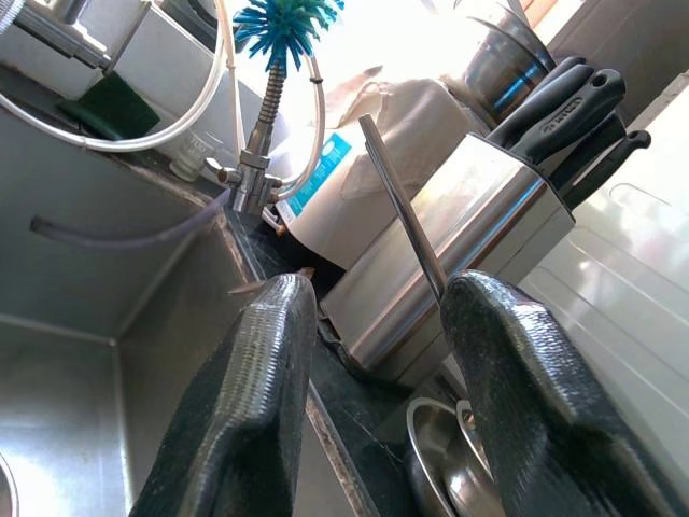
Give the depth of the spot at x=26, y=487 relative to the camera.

Approx. 0.354 meters

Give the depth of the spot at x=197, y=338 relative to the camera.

Approx. 0.423 meters

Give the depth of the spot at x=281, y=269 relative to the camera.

Approx. 0.469 meters

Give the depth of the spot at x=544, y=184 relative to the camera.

Approx. 0.359 meters

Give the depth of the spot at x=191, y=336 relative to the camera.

Approx. 0.432 meters

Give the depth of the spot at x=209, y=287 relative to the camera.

Approx. 0.440 meters

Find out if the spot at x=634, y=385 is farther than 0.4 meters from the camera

Yep

